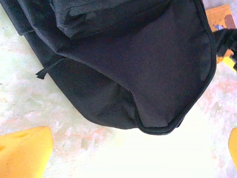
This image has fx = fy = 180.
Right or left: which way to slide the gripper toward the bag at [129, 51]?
left

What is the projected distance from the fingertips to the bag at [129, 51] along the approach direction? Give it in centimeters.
14.6

